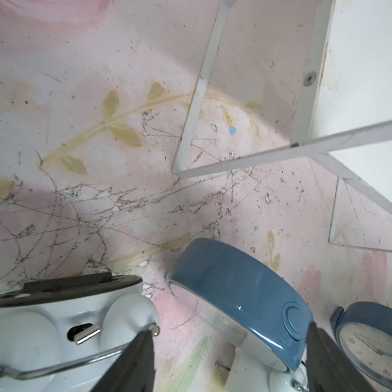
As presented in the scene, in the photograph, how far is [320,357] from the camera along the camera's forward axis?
80mm

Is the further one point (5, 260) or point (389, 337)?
point (389, 337)

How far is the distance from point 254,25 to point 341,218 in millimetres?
309

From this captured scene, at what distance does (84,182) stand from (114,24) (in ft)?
0.442

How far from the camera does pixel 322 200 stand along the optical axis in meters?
0.383

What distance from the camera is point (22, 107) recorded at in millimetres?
209

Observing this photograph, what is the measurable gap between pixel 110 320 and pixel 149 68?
0.210 metres

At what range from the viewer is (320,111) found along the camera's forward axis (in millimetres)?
126

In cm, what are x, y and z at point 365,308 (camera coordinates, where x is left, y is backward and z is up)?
(-24.6, -33.8, -15.2)

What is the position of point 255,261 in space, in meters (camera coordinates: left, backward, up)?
(-0.042, -0.173, -0.043)

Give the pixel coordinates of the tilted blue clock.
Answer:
[246, 293]

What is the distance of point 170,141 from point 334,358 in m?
0.225

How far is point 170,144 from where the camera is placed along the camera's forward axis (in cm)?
26.4

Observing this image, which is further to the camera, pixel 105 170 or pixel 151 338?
pixel 105 170

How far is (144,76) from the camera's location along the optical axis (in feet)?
0.833

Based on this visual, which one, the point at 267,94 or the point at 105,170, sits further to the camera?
the point at 267,94

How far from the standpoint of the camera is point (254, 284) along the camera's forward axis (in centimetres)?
16.5

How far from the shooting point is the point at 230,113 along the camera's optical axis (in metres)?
0.301
